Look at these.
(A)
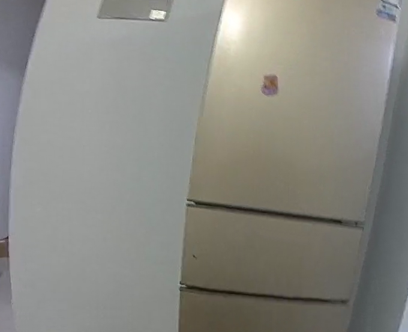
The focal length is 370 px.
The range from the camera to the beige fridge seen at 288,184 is 101 cm.
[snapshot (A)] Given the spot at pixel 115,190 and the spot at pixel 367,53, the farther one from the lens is the spot at pixel 115,190.
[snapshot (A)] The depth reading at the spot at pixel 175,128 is 154 cm.
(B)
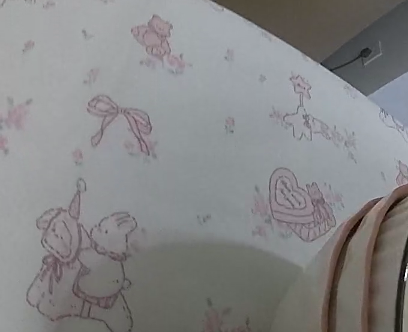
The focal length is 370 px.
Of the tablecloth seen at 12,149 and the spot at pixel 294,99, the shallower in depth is the tablecloth seen at 12,149.
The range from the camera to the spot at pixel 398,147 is 27 cm.
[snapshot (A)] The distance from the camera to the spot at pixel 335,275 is 101 cm.
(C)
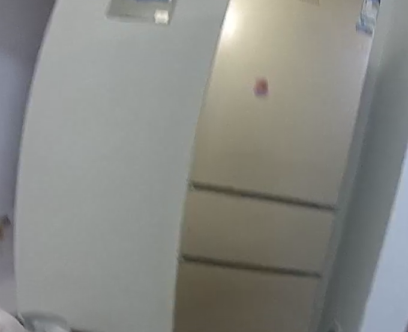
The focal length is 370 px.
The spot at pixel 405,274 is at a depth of 130 cm.
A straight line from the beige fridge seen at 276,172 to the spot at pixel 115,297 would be 111 cm long.
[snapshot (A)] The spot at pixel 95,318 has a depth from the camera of 160 cm.
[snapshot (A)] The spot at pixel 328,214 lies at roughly 100 cm from the camera.
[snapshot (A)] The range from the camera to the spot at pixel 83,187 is 158 cm.
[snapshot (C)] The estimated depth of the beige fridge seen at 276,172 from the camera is 121 cm.
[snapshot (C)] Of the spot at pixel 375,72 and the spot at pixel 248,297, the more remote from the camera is the spot at pixel 375,72.
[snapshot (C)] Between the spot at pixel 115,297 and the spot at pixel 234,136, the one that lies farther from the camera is the spot at pixel 115,297.
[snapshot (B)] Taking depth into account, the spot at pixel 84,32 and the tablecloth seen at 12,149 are 7 cm apart.
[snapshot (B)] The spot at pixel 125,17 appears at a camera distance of 18 cm.
